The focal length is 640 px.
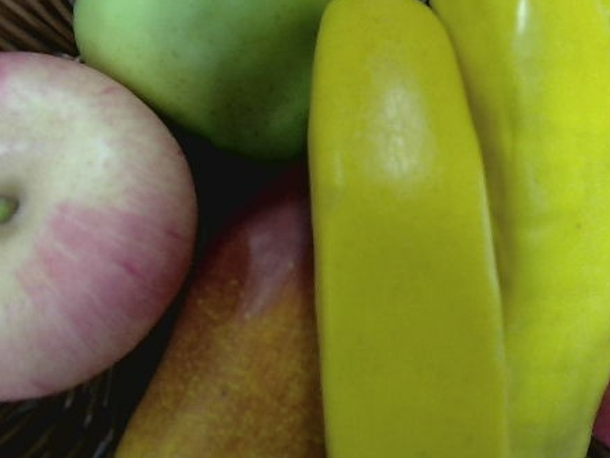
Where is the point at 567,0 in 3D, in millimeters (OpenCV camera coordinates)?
(58, -50, 134)

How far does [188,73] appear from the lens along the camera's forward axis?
6.50 inches

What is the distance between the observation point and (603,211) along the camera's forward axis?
0.132 m

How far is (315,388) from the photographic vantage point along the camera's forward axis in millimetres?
156

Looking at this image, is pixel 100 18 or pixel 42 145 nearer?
pixel 42 145

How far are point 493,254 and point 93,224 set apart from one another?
87 mm

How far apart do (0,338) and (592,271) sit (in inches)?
4.96

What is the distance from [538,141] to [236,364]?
8.7 centimetres

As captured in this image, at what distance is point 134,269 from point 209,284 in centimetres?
2.6

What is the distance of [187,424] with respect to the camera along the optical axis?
16.1 cm

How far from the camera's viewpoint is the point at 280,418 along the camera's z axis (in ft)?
0.513

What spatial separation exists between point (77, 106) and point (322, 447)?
10.0 cm

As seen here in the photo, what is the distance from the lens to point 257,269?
0.534 feet

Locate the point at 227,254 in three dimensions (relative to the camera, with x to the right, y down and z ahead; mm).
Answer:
(-20, 7, 169)

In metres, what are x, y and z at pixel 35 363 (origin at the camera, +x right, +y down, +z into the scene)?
(-0.058, 0.029, 0.143)

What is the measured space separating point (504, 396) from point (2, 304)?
0.348ft

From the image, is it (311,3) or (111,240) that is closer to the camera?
(111,240)

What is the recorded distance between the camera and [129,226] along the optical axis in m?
0.146

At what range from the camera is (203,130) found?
181 millimetres

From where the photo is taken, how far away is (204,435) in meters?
0.159

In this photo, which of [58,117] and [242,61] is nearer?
[58,117]
